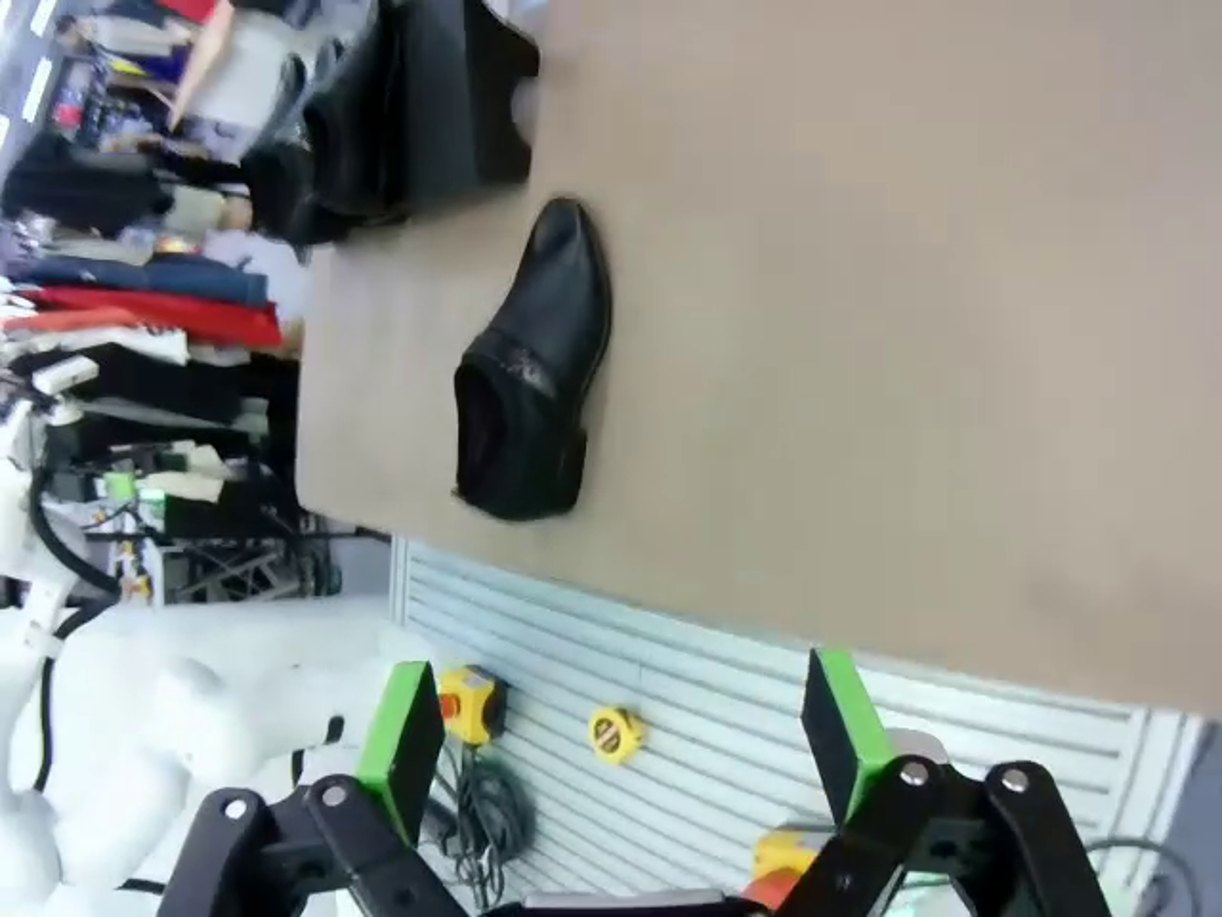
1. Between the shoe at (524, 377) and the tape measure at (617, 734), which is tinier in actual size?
The tape measure.
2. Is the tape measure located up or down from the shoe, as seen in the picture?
Down.
